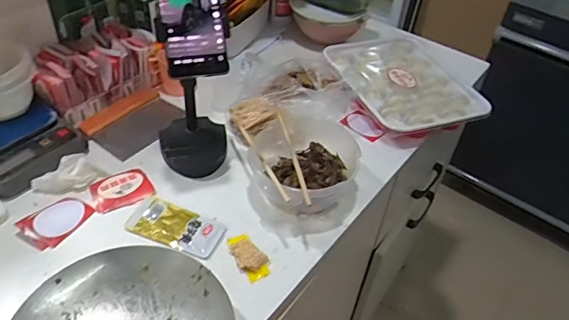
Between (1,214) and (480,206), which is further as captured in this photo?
(480,206)

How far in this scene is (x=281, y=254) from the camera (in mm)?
602

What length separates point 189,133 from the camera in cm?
72.4

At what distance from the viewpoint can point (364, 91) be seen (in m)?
0.809

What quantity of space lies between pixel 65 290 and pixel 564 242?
5.537 ft

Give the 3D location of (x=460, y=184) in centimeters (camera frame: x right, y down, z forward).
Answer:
(69.0, 9.7, 182.0)

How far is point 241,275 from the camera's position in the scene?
0.571 meters

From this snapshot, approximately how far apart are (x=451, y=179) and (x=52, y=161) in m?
1.530

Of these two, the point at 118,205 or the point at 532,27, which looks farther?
the point at 532,27

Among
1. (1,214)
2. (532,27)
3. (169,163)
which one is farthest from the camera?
(532,27)

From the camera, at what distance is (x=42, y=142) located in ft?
2.229

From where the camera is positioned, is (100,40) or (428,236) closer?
(100,40)

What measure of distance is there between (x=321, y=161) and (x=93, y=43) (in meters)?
0.453

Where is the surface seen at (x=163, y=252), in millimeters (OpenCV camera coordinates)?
(-141, 107, 538)

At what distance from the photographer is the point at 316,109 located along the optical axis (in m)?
0.808

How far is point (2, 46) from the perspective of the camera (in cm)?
73.8

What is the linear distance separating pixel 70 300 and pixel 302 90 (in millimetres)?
436

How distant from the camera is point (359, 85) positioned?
80.8cm

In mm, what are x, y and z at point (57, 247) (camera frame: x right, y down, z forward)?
(-286, 110, 585)

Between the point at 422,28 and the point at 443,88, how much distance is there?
1.153 metres

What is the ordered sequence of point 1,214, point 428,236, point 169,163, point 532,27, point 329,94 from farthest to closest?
point 428,236 > point 532,27 > point 329,94 > point 169,163 > point 1,214

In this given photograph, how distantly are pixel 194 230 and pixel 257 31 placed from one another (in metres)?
0.581

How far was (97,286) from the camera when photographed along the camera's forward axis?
0.521m
